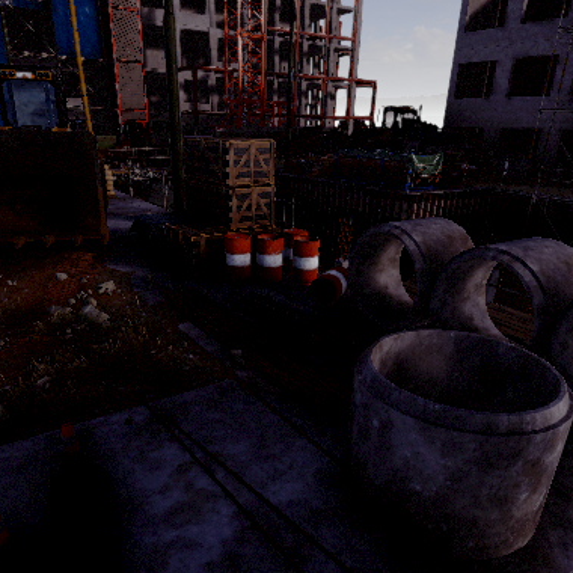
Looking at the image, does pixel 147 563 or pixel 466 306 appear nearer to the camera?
pixel 147 563

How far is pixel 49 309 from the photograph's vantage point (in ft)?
27.5

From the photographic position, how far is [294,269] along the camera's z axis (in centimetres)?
1024

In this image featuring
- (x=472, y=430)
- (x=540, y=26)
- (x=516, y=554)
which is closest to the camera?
(x=472, y=430)

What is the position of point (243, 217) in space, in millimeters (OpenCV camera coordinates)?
(-993, -1468, 11103)

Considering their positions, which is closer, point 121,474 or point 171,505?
point 171,505

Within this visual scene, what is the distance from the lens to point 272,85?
5893cm

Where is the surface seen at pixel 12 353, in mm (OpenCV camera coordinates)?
(-3987, 1001, 6781)

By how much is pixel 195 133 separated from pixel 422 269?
4076 centimetres

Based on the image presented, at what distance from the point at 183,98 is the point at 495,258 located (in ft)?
172

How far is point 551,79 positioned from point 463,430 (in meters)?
38.7

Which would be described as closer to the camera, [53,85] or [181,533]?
[181,533]

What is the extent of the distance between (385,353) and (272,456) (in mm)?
1530

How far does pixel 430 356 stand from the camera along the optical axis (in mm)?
4809

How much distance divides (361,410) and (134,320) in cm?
478

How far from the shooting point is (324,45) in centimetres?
5717

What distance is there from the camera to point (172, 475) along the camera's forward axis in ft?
14.3

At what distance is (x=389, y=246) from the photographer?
28.5ft

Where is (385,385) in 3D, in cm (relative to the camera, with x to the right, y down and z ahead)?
(76, 78, 369)

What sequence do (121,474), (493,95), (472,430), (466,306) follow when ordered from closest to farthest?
1. (472,430)
2. (121,474)
3. (466,306)
4. (493,95)

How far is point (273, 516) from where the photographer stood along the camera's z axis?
12.9 ft

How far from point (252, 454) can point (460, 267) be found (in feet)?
13.1

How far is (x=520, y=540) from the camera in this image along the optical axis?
3.69 metres
